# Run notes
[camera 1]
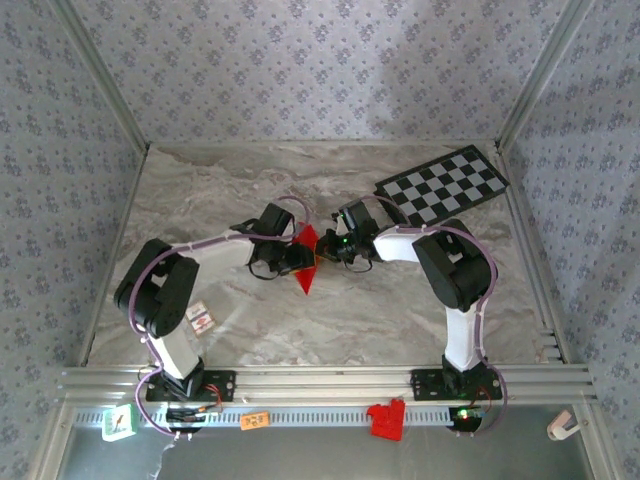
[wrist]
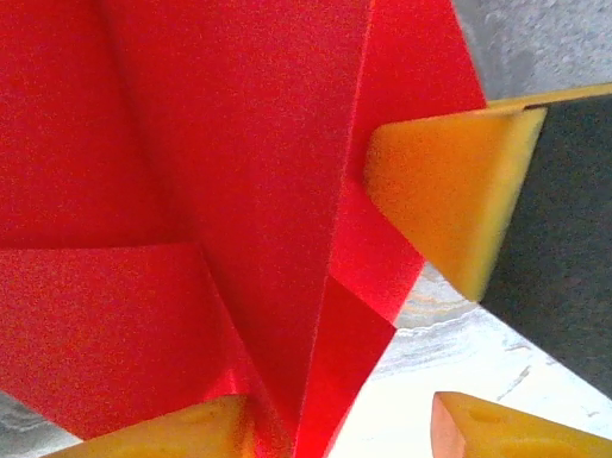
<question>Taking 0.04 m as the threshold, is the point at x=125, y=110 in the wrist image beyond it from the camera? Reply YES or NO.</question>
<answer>YES</answer>
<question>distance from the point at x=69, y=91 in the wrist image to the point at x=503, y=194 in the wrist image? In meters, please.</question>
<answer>0.075 m</answer>
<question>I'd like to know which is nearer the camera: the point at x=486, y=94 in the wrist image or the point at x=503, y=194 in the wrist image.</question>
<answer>the point at x=503, y=194 in the wrist image</answer>
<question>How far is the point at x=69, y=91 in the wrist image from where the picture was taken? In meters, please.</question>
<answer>0.083 m</answer>
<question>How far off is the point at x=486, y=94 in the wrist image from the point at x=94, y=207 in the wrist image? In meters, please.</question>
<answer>0.112 m</answer>
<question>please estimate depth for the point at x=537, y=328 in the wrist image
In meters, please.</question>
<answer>0.080 m</answer>
